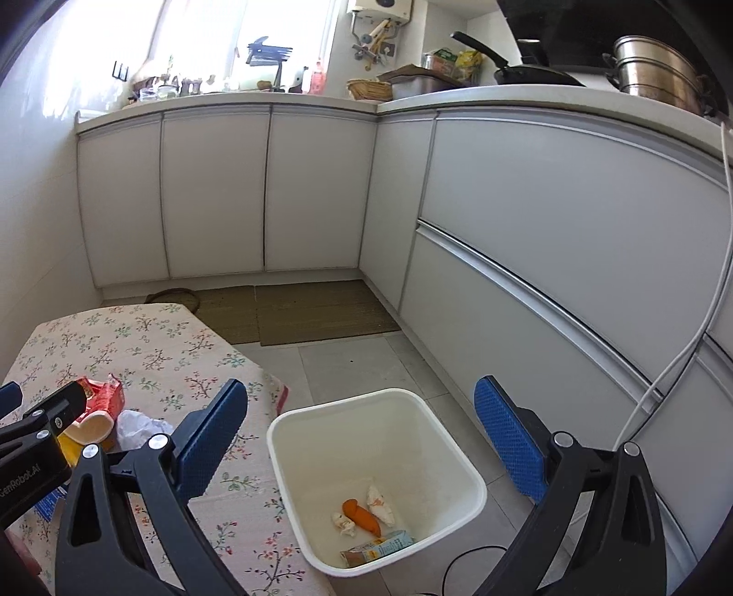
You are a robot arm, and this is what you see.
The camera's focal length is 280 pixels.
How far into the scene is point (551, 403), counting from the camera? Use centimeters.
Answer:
Its depth is about 39.8 centimeters.
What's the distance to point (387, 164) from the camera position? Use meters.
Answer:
About 0.901 meters from the camera.
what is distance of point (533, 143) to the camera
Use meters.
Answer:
Depth: 0.380 meters.
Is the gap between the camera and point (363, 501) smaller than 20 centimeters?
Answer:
no
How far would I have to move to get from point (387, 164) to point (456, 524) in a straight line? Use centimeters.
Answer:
Approximately 99.1 centimeters.
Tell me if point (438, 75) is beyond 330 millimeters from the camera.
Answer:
yes
